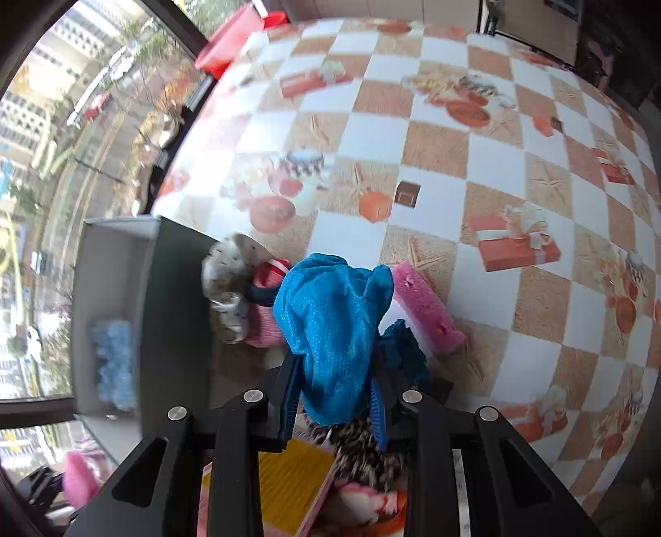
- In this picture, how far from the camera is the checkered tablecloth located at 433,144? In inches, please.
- It's 8.3 inches away.
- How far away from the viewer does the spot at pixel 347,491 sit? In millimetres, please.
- It's roughly 137 millimetres from the lens.
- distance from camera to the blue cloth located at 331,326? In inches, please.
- 3.5 inches, roughly.
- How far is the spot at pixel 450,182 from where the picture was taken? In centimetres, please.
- Looks like 20.4 centimetres.
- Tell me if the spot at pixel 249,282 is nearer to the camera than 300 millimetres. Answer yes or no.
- Yes.
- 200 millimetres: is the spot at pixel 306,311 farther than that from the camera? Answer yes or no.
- No.
